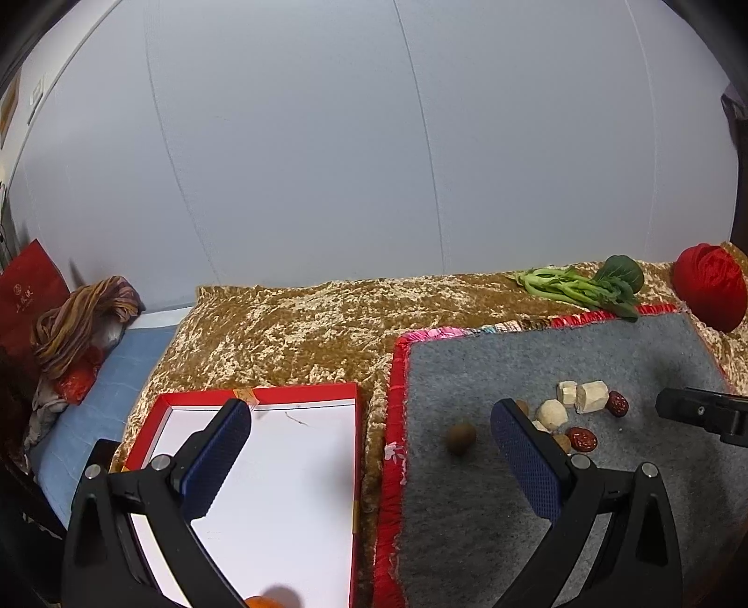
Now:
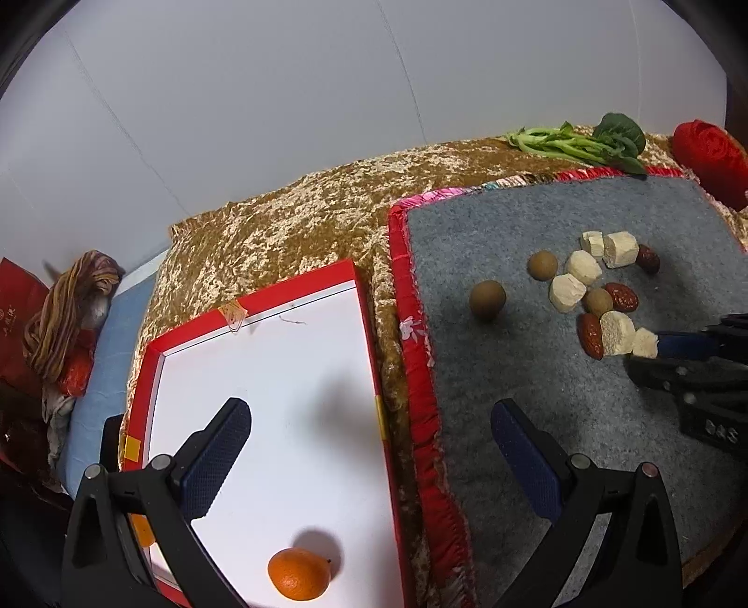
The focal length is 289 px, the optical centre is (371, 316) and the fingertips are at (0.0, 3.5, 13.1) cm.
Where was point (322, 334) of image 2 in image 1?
[319, 437]
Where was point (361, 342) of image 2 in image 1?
[350, 451]
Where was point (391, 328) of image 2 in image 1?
[377, 448]
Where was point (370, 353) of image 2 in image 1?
[356, 463]
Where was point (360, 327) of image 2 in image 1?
[352, 439]
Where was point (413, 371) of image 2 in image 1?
[388, 486]
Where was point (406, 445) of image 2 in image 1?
[371, 539]
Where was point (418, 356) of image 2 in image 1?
[394, 475]
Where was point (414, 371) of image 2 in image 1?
[389, 485]
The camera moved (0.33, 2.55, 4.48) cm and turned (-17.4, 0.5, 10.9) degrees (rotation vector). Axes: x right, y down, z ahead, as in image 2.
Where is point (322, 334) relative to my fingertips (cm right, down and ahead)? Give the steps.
Match in image 1: (319, 437)
Lens distortion: too large to triangulate
Estimated depth: about 21.6 cm
Right of the camera = (x - centre x) * depth / focal length = (322 - 371) * 21.6 / 289 = -3.7 cm
Down from the camera = (y - centre y) * depth / focal length = (334 - 316) * 21.6 / 289 = 1.3 cm
Offset = (right, down, depth) - fingertips = (-3.7, 1.3, 21.6) - (0.0, 3.5, 13.1) = (-3.7, -2.2, 8.5) cm
Between the fingers? no
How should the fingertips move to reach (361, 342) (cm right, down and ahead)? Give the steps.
Match in image 1: (350, 451)
Lens distortion: too large to triangulate
Estimated depth: about 20.2 cm
Right of the camera = (x - centre x) * depth / focal length = (361 - 371) * 20.2 / 289 = -0.7 cm
Down from the camera = (y - centre y) * depth / focal length = (342 - 316) * 20.2 / 289 = 1.8 cm
Offset = (right, down, depth) - fingertips = (-0.7, 1.8, 20.2) - (0.0, 3.5, 13.1) = (-0.7, -1.7, 7.1) cm
Between the fingers? no
